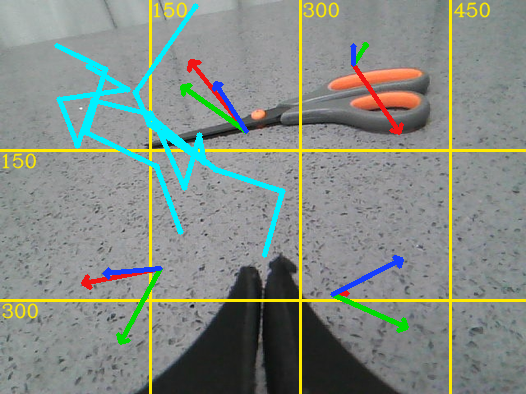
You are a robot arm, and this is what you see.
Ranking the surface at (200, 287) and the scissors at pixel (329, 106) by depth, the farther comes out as the scissors at pixel (329, 106).
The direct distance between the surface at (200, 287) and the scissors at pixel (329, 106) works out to 0.154 metres.
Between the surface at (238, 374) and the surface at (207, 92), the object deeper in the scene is the surface at (207, 92).
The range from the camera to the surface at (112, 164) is 0.266 metres.
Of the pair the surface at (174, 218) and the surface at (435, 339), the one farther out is the surface at (174, 218).
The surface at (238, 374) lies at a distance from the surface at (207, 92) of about 0.300 metres.
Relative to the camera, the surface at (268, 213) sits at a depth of 0.203 metres.
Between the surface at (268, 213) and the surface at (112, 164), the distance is 0.123 metres.
